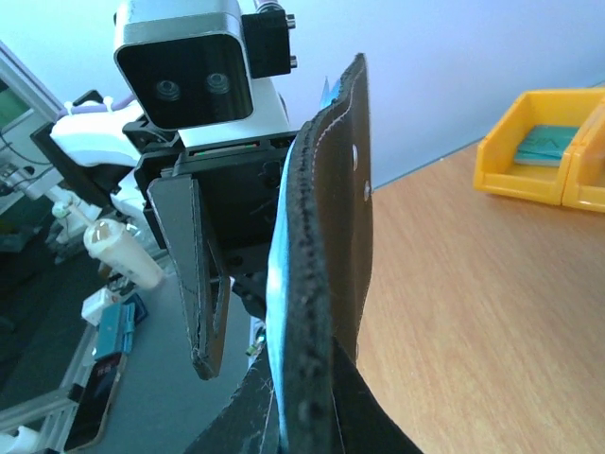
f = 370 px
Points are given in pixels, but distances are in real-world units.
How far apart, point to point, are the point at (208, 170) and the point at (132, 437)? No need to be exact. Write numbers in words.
Fifty-eight centimetres
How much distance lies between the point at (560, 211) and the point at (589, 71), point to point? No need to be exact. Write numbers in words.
Thirty-eight centimetres
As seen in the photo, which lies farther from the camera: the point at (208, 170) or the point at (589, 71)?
The point at (589, 71)
